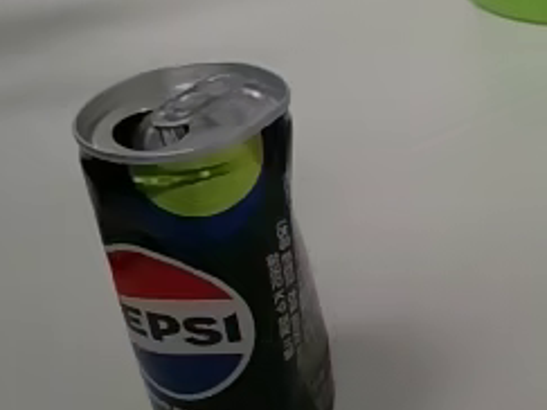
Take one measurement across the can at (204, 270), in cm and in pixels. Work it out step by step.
True span ≈ 4.8 cm
Edge pixels: (112, 285), (304, 254)
Span in the image = √((304 − 112)² + (285 − 254)²) = 194 px
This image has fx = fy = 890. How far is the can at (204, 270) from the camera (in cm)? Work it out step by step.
Depth = focal length × true span ÷ span in the image = 890 × 4.8 ÷ 194 = 22.0 cm
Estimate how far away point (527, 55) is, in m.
0.48
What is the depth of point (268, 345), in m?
0.22
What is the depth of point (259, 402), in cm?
23.0
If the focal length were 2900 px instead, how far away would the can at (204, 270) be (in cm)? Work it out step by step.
Depth = focal length × true span ÷ span in the image = 2900 × 4.8 ÷ 194 = 71.8 cm
